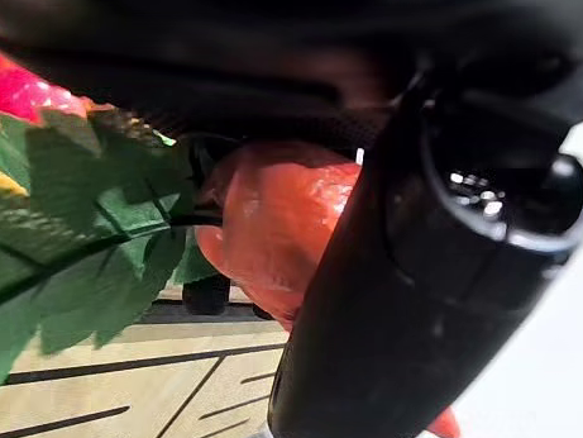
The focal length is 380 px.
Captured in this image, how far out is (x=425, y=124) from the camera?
54 millimetres

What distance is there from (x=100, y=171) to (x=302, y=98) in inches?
2.37

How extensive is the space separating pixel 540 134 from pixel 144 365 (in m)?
0.511

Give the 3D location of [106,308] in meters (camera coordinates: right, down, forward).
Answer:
(-0.050, 0.025, 0.107)

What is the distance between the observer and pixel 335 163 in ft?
0.279

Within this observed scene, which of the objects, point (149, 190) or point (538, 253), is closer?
point (538, 253)

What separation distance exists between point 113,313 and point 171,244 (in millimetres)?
25

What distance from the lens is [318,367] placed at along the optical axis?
0.221ft

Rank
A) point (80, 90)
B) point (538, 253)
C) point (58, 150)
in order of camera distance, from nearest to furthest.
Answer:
point (538, 253) < point (80, 90) < point (58, 150)

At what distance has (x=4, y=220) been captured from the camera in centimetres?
8.8

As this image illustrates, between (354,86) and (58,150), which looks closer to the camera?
(354,86)

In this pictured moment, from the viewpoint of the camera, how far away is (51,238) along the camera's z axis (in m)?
0.093

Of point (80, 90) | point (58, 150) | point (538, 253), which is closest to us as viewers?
point (538, 253)

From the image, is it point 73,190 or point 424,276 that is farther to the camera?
point 73,190

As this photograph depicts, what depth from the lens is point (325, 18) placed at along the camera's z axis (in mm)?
52

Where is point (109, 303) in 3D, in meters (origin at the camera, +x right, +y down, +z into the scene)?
(-0.050, 0.023, 0.107)

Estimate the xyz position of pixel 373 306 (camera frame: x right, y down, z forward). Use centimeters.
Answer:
(1.3, 1.4, 5.8)

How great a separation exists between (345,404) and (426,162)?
0.149 ft

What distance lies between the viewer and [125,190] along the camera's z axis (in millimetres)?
103

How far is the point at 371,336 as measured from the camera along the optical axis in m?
0.060

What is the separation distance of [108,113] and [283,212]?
2.17 inches

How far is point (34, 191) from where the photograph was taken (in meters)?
0.092

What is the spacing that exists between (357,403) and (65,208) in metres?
0.080
